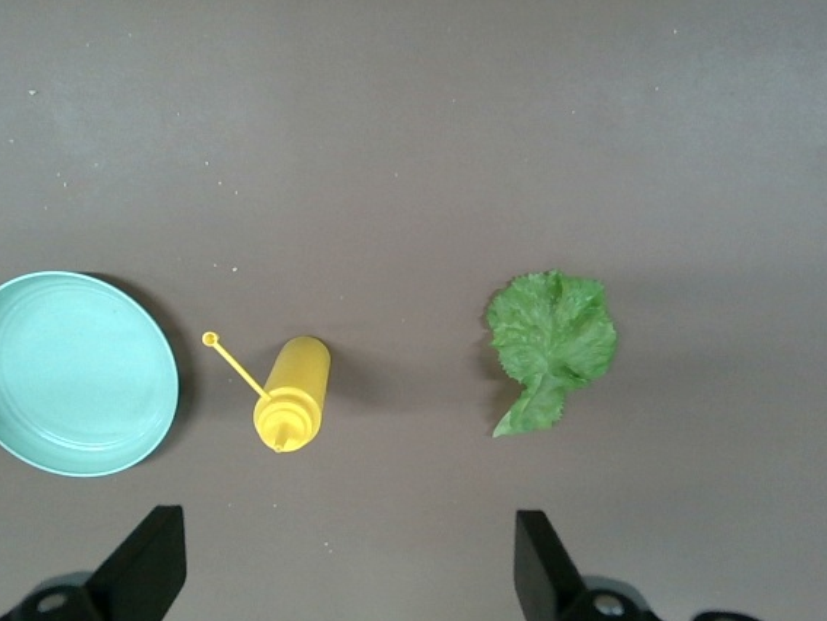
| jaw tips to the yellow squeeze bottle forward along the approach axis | 222 millimeters |
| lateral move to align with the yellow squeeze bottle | 57 millimeters to the left |
